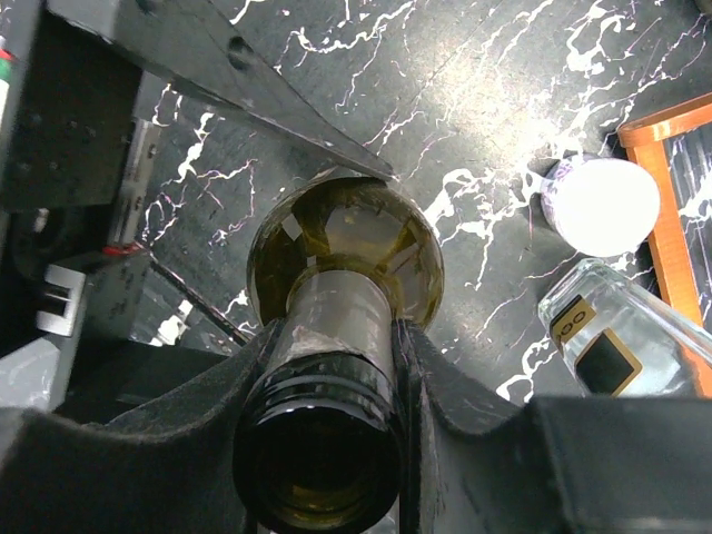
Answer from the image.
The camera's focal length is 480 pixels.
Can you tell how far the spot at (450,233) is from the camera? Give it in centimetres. Roughly 35.5 cm from the viewpoint.
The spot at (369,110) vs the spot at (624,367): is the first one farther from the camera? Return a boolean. true
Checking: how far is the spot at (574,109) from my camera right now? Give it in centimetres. 32.2 cm from the camera.
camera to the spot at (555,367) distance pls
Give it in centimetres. 37.6 cm or so.
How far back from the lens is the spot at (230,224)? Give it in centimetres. Depth: 37.4 cm.
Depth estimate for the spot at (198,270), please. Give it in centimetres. It's roughly 38.8 cm from the lens.
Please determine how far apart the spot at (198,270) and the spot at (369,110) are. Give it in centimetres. Straight line: 18.3 cm.
